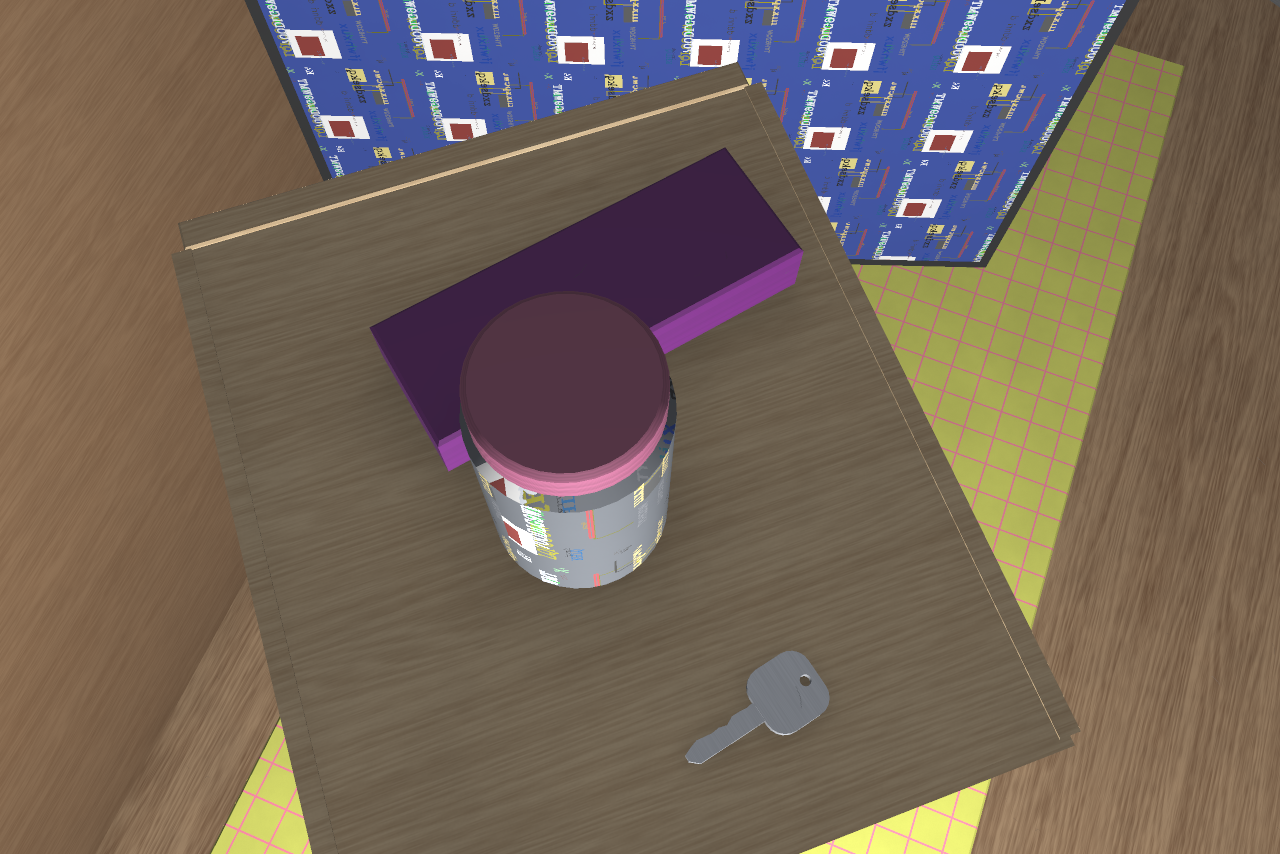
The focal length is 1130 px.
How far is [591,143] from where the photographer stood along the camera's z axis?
471 millimetres

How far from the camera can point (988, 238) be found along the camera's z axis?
3.309 ft

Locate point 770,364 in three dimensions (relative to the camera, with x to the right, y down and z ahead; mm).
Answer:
(50, -24, 434)

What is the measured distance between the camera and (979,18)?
75.5 centimetres

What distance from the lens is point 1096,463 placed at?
174.9 cm

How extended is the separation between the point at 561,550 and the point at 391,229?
17.5 cm

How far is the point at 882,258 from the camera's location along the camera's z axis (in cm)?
104.5

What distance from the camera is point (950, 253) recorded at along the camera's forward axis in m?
1.034

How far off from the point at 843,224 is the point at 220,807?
1.172m

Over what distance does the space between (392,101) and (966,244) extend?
51.7cm

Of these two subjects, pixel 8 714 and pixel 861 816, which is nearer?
pixel 861 816

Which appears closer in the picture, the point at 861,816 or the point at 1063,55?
the point at 861,816

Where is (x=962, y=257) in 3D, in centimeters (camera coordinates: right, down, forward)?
(29.8, -15.6, 104.0)

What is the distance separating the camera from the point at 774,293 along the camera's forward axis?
1.452 feet

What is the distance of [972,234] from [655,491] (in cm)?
75.1

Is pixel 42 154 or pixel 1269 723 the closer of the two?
pixel 42 154

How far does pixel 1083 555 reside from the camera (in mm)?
1694
